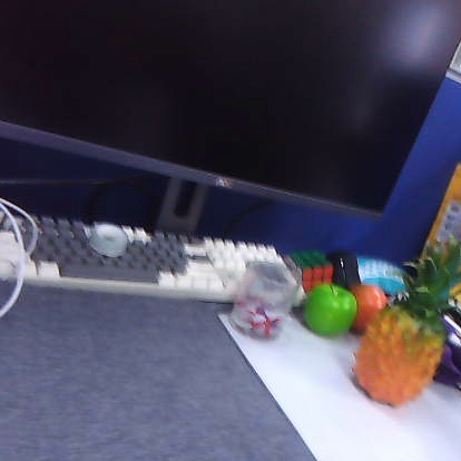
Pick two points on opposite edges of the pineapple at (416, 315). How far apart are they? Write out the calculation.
Real size ≈ 21.6 cm
Opposite edges: (379, 399), (450, 241)
Size in pixels = sqrt((450 - 379)^2 + (399 - 241)^2) = 173 px
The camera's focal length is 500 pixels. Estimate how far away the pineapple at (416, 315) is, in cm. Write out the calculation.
Distance = focal length * real size / size in pixels = 500 * 21.6 / 173 = 62.4 cm
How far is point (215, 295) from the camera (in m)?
0.70
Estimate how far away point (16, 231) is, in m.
0.57
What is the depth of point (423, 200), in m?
1.06
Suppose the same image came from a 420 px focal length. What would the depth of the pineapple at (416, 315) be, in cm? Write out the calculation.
Distance = focal length * real size / size in pixels = 420 * 21.6 / 173 = 52.4 cm
